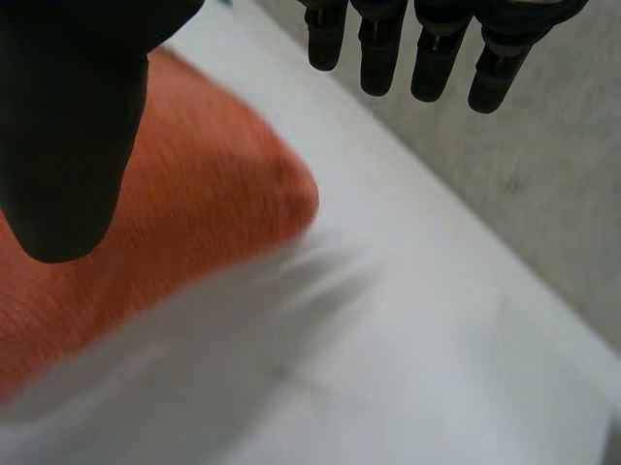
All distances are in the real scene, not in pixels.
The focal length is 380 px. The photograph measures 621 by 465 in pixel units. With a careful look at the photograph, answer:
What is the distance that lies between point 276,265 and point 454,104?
490mm

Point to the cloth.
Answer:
[176, 223]

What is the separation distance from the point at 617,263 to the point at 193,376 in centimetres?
59.2

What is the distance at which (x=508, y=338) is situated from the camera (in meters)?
0.37

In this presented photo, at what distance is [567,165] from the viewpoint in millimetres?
535

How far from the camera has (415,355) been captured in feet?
0.90

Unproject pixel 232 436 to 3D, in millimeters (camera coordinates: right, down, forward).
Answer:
(-33, 90, 165)

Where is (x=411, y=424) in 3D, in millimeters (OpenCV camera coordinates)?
(62, 117, 226)

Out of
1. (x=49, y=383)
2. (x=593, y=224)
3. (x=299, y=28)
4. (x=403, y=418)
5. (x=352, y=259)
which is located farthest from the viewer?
(x=299, y=28)

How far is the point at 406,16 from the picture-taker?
0.62m

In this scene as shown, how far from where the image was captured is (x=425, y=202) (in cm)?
51.4

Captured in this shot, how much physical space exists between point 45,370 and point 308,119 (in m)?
0.40

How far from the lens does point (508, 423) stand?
278 millimetres

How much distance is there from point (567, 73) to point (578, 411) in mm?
430

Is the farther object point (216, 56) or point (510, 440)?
point (216, 56)

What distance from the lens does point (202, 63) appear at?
1.381 ft

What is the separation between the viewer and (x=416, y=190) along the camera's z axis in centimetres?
52.9

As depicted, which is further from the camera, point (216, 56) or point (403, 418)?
point (216, 56)
